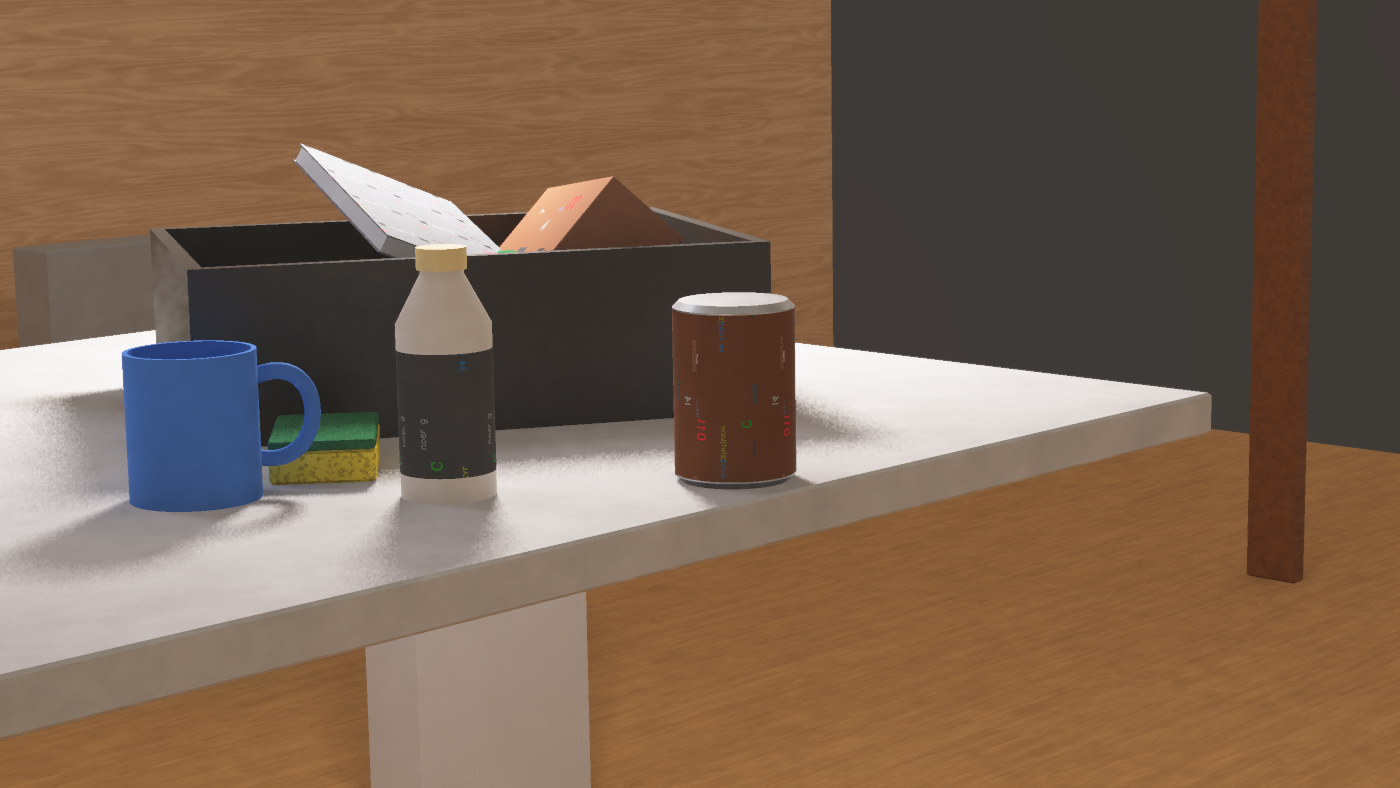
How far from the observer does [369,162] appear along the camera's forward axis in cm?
554.4

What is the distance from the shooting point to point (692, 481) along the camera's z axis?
145.9 centimetres

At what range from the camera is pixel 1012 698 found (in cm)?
411.8

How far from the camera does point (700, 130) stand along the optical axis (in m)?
6.47

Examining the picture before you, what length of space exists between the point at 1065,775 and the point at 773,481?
2.38 meters

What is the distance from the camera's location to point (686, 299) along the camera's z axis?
1.47m

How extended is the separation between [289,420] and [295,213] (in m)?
3.90

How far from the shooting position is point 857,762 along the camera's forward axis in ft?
12.45

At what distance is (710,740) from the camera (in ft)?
12.85

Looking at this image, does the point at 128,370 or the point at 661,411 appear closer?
the point at 128,370

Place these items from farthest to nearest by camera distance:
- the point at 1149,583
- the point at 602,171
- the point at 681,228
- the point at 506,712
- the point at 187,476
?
the point at 602,171, the point at 1149,583, the point at 506,712, the point at 681,228, the point at 187,476

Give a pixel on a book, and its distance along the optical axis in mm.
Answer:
(391, 208), 1741 mm

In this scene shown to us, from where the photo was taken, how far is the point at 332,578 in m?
1.25

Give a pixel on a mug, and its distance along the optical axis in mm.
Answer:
(203, 424), 1409 mm

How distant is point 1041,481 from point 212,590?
4791mm

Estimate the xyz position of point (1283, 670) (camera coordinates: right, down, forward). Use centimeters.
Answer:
(102.0, 48.3, 425.7)

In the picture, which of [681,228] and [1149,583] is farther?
[1149,583]

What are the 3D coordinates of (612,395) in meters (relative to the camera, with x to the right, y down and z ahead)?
(-0.060, 0.001, 1.680)

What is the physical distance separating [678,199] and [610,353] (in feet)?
15.66
